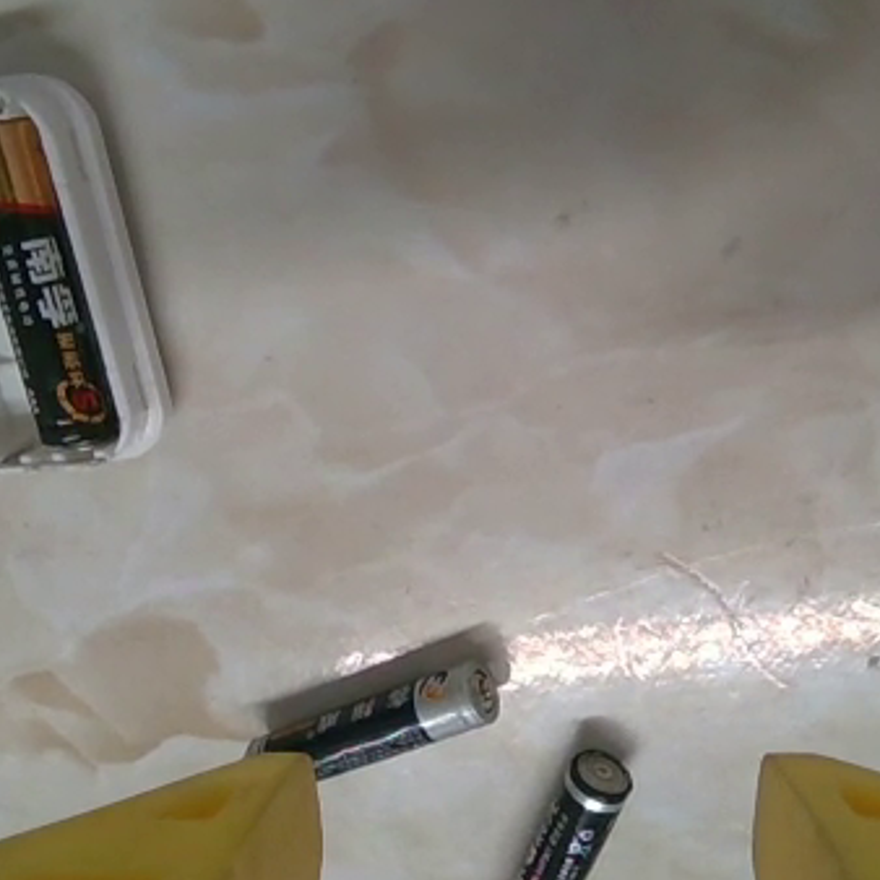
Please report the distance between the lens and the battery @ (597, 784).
Around 154 millimetres.
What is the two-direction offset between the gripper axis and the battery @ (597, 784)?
Right by 9 millimetres; down by 45 millimetres.
